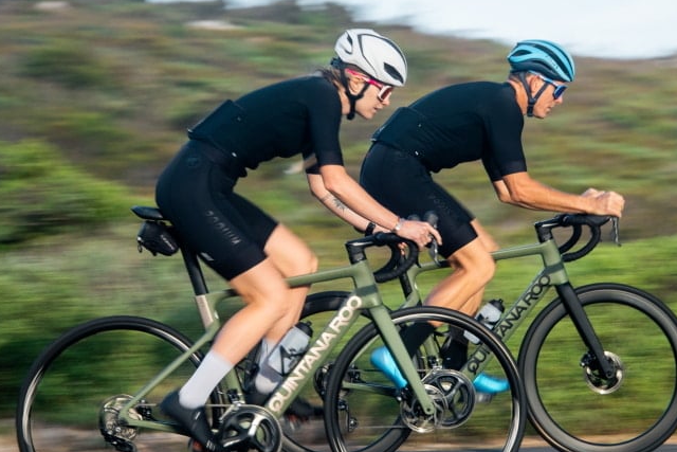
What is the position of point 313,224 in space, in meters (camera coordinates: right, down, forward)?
(-0.28, -0.01, 13.78)

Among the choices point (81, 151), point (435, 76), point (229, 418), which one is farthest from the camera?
point (435, 76)

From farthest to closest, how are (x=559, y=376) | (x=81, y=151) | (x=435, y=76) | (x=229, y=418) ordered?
(x=435, y=76), (x=81, y=151), (x=559, y=376), (x=229, y=418)

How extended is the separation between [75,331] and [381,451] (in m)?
1.62

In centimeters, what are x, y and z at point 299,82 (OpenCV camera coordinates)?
(-17, -64, 547)

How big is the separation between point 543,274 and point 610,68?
20.9m

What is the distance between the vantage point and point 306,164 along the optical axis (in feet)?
19.5

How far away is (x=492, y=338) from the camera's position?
5.51 m

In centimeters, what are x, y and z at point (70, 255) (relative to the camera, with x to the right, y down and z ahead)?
(-201, 22, 928)

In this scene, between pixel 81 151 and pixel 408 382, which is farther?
pixel 81 151

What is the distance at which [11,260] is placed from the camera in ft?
29.2

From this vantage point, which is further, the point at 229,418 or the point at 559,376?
the point at 559,376

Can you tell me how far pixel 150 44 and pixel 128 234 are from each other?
13.8 metres

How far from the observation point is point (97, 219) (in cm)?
1255

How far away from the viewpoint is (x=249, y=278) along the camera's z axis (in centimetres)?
542

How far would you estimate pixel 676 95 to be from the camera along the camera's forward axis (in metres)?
23.4

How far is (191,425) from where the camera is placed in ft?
17.6

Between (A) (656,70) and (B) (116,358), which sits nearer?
(B) (116,358)

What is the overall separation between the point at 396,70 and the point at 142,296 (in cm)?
343

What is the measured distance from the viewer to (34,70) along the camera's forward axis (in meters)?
21.3

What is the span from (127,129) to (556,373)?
13.0 metres

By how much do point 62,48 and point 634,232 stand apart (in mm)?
12272

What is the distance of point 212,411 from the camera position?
5416 mm
